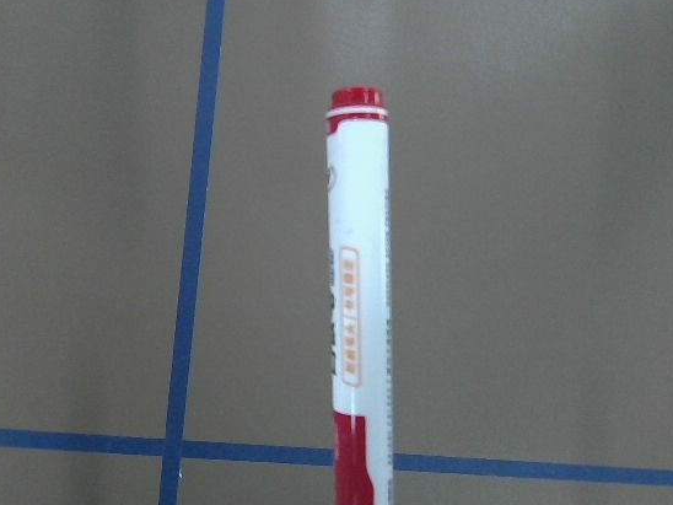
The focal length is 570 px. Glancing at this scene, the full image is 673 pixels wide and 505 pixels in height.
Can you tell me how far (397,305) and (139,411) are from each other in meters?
0.16

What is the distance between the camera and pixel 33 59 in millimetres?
312

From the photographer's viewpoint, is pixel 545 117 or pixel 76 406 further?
pixel 545 117

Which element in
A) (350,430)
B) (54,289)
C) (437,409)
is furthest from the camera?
(437,409)

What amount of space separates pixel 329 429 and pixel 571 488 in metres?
0.16

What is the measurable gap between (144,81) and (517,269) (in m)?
0.24

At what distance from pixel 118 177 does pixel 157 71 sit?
0.208 feet

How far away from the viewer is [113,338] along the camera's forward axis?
0.32 m

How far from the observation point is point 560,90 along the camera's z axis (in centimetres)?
34.9

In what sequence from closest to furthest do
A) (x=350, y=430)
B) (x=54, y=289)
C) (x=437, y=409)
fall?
(x=350, y=430), (x=54, y=289), (x=437, y=409)

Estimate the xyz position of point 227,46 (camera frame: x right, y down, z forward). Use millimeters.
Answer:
(-62, -117, 325)

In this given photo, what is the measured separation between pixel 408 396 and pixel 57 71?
0.27m

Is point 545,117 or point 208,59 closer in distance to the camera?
point 208,59

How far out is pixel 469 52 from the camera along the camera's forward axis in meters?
0.34

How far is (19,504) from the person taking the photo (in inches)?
12.29

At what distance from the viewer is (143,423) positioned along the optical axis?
32.0 centimetres

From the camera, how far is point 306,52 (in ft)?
1.08

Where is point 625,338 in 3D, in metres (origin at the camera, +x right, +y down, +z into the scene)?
(0.179, 0.053, 0.356)

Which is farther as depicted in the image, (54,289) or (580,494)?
(580,494)

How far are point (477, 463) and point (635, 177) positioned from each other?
0.20 m

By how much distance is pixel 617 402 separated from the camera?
0.35 meters

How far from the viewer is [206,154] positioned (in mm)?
324

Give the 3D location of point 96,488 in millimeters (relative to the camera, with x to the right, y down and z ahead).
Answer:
(-136, 134, 317)
